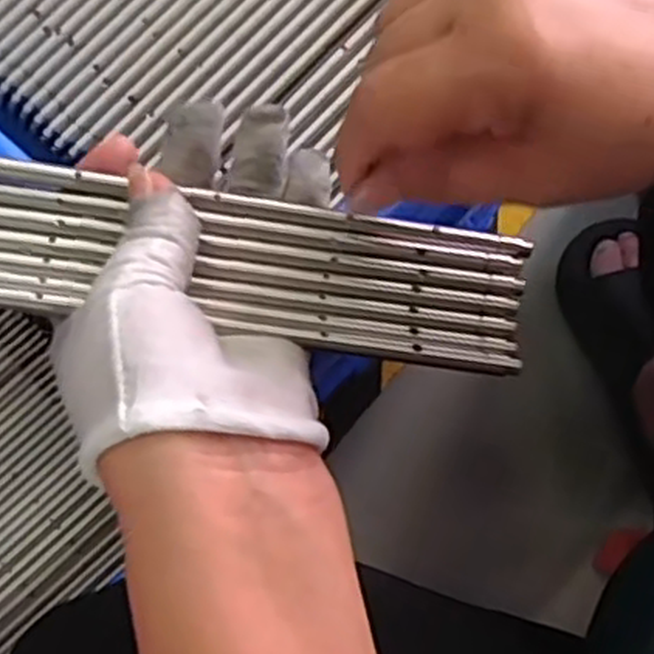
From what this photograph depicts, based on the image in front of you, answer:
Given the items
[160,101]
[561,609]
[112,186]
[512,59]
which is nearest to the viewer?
[512,59]

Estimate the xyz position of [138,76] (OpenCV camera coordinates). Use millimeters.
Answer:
(-88, -117, 408)

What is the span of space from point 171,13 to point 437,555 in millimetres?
449

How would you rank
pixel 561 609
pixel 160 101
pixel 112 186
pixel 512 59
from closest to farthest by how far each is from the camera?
pixel 512 59 < pixel 112 186 < pixel 160 101 < pixel 561 609

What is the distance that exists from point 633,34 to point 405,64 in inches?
2.37

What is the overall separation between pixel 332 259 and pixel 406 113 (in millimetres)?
74

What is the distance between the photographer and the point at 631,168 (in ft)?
0.813

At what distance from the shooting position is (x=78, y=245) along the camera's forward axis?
298 millimetres

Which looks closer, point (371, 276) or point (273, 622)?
point (273, 622)

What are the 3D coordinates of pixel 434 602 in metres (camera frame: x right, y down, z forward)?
(0.051, 0.130, 0.401)

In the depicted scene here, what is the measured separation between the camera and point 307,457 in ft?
0.839

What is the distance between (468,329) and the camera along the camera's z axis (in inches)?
12.18

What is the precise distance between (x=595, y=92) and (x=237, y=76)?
0.217 meters

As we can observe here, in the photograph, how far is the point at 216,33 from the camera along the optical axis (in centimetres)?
41.5

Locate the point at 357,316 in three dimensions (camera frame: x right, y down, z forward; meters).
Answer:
(0.010, -0.003, 0.303)

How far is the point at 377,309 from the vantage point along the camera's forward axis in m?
0.306

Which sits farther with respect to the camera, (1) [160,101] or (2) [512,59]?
(1) [160,101]

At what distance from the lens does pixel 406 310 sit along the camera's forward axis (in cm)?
30.8

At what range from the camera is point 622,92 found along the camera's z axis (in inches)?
9.18

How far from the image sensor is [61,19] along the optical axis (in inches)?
16.36

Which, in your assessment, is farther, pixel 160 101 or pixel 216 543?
pixel 160 101

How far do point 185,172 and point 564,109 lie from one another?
5.18 inches

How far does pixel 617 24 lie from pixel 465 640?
26.0 centimetres
